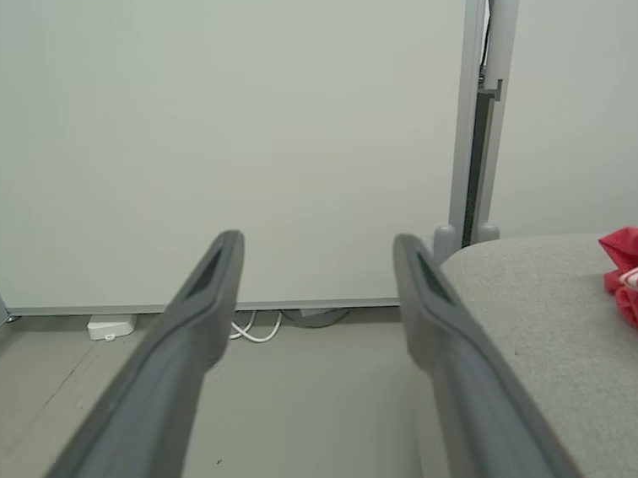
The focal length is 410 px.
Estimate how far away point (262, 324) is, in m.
0.92
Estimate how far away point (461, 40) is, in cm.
63.8
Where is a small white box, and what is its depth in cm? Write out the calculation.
Location: (106, 326)
Endpoints: (88, 327), (133, 327)
Size in the image = 133 - 88 = 45 px
Physical size ≈ 9.7 cm
Depth = focal length * physical size / size in the image = 410 * 9.7 / 45 = 88.4 cm
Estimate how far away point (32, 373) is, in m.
0.82
